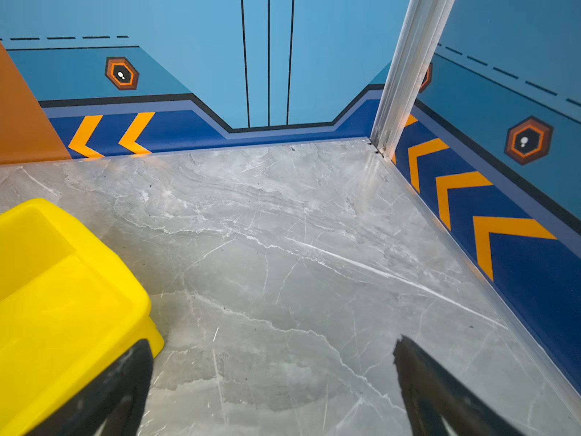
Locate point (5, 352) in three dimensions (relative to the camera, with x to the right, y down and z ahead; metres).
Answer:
(-0.246, 0.109, 0.197)

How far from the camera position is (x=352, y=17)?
1.220ft

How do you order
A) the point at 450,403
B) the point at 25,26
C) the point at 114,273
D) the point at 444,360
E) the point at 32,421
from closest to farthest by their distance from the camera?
the point at 450,403
the point at 32,421
the point at 114,273
the point at 444,360
the point at 25,26

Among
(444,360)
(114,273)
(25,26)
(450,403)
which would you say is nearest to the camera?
(450,403)

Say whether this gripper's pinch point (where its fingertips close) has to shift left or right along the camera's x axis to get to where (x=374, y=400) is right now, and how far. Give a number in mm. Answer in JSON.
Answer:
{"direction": "right", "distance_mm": 74}

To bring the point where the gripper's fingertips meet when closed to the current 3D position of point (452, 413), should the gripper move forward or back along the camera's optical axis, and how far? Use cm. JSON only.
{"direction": "back", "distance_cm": 2.6}

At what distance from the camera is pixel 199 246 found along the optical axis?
288mm

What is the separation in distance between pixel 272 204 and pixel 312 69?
234 mm

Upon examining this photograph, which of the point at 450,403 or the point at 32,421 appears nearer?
the point at 450,403

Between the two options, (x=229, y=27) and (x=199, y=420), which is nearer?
(x=199, y=420)

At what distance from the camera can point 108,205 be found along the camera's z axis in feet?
1.052

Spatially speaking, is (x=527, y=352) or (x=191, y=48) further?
(x=191, y=48)

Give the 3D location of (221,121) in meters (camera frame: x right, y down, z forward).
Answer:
(-0.127, -0.165, 0.432)

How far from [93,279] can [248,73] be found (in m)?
0.346

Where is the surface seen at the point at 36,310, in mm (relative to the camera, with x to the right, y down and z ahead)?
(-246, 83, 221)

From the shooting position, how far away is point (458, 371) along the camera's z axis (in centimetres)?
22.6

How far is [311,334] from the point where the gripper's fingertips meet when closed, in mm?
151

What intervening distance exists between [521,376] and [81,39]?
1.998ft

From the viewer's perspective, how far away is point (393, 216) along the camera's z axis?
0.343m

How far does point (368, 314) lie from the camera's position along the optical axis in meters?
0.252

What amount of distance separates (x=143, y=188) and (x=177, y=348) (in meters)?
0.230

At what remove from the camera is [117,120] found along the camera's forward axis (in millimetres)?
391

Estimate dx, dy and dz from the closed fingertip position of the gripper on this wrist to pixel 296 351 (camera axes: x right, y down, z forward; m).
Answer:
(0.012, 0.064, 0.129)

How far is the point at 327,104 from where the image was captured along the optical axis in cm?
45.6

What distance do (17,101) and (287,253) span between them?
0.462m

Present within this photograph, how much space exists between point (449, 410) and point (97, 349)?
179 mm

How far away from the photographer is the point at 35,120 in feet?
1.189
